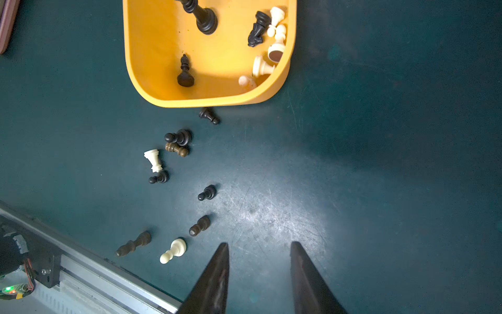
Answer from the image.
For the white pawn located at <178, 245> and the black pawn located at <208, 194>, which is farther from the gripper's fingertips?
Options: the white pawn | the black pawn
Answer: the white pawn
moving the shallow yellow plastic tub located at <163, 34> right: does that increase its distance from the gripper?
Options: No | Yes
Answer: No
